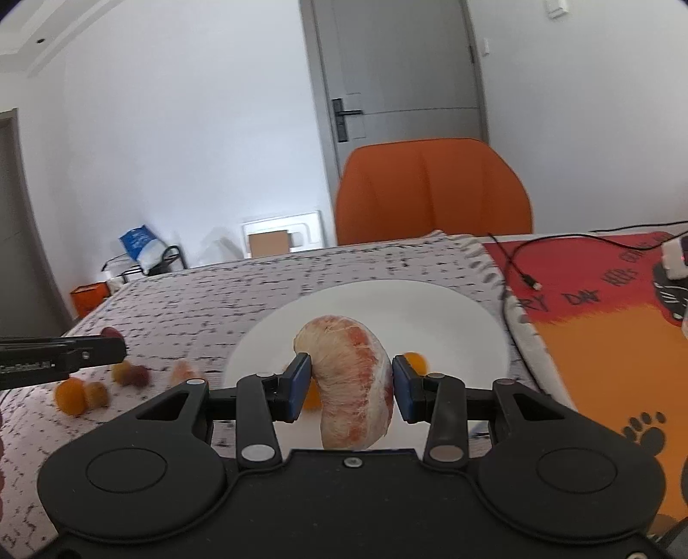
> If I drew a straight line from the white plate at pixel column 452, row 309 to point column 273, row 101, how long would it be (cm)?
162.5
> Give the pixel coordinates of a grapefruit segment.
column 355, row 387
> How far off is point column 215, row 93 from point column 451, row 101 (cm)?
127.8
